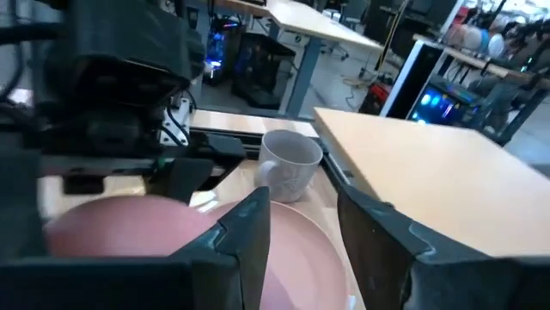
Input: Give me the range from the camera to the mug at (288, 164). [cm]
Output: approximately 43.1 centimeters
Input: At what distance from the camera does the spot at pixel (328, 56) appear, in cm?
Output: approximately 511.9 centimeters
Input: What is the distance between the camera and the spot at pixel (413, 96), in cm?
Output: approximately 207.9 centimeters
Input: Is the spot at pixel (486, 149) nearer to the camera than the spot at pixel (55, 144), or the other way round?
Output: the spot at pixel (55, 144)
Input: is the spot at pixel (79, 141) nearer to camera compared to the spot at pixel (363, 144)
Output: yes
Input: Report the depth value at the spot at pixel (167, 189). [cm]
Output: approximately 16.1 centimeters
